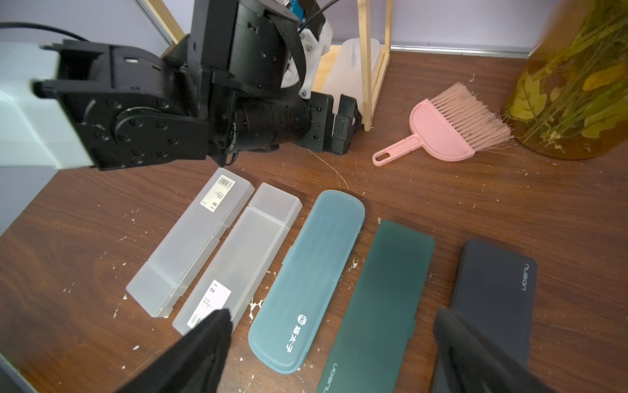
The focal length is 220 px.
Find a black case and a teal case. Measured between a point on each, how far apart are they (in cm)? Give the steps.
Black case: pixel (496, 280), depth ≈ 24.0 cm
Teal case: pixel (288, 318), depth ≈ 27.0 cm
Offset across the image ≈ 23.7 cm
Depth offset = 27.0 − 24.0 = 3.0 cm
Distance = √(offset across the image² + depth offset²) = √(23.7² + 3.0²) = 23.9 cm
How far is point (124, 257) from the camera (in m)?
0.380
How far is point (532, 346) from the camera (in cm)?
22.9
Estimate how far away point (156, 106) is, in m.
0.159
